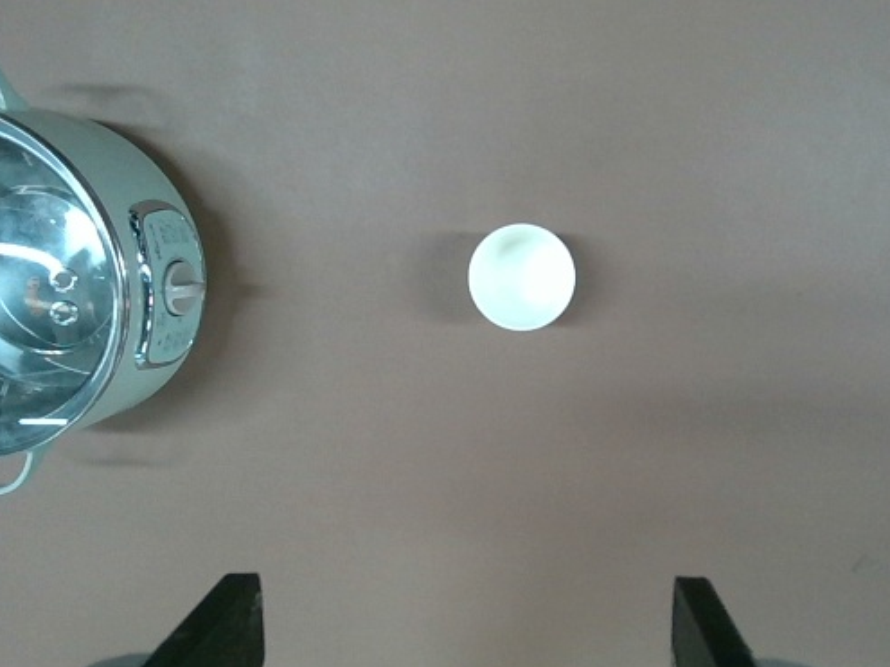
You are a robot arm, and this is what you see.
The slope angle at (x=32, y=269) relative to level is 10°.
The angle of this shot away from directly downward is 12°.
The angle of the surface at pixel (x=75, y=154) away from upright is 6°.
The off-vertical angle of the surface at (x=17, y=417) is 27°.
